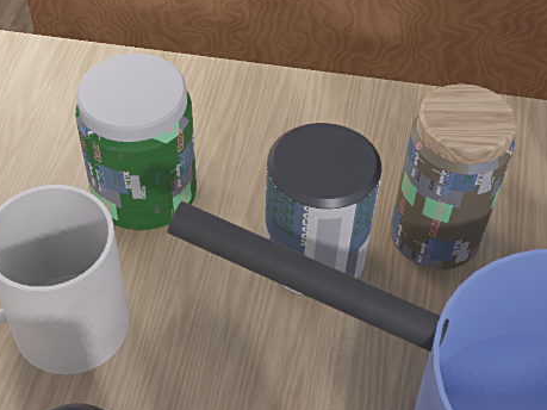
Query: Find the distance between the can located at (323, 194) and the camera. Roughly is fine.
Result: About 561mm
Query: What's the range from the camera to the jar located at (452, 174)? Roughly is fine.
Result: About 577mm
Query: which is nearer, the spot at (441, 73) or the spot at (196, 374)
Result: The spot at (196, 374)
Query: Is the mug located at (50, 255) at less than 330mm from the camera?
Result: No
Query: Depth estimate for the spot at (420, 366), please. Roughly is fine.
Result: About 613mm
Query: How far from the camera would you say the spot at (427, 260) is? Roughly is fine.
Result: About 650mm
